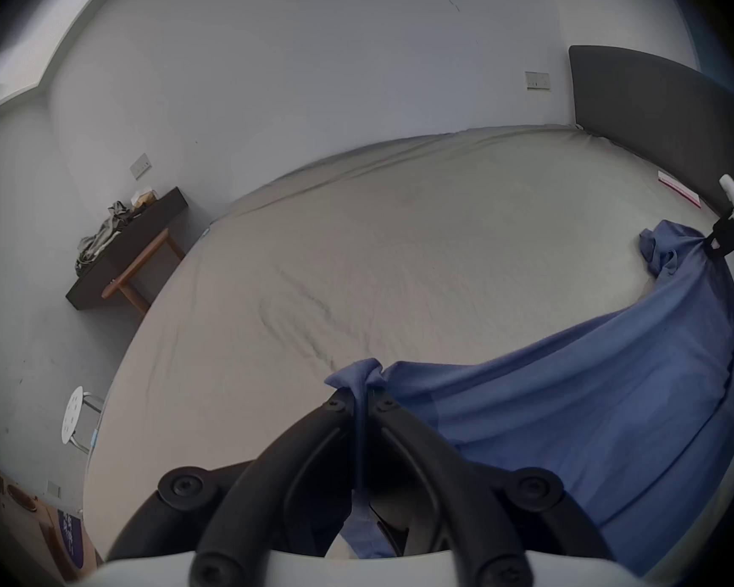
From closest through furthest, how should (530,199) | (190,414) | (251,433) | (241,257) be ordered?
(251,433), (190,414), (530,199), (241,257)

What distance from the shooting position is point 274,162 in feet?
3.258

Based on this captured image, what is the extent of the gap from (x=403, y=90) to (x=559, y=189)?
80.8 cm

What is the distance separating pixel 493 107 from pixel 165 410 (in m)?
1.558

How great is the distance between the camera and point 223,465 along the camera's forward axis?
211 millimetres

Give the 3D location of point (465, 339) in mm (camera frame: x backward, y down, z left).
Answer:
(-258, 53, -112)

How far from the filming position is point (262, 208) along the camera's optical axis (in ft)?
2.612

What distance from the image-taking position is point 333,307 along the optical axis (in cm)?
35.0

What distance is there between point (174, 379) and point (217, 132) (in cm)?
112.1

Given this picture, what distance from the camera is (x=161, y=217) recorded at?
86.8cm

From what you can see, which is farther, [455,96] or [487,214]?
[455,96]

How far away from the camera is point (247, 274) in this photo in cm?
49.1

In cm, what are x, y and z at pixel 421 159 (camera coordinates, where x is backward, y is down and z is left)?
(-70.5, -44.2, -18.5)

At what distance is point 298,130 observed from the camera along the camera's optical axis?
2.942 ft

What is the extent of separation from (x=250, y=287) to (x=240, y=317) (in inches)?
3.17

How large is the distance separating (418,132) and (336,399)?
3.887ft

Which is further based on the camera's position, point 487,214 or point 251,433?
point 487,214

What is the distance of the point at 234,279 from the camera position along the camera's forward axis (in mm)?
496

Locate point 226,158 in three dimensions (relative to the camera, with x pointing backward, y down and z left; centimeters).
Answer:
(-93.4, -66.8, 69.7)

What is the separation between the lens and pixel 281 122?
2.823 ft

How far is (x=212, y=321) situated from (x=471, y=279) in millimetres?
465

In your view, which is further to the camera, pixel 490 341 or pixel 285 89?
pixel 285 89

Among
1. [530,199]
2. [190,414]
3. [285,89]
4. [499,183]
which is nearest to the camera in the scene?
[190,414]
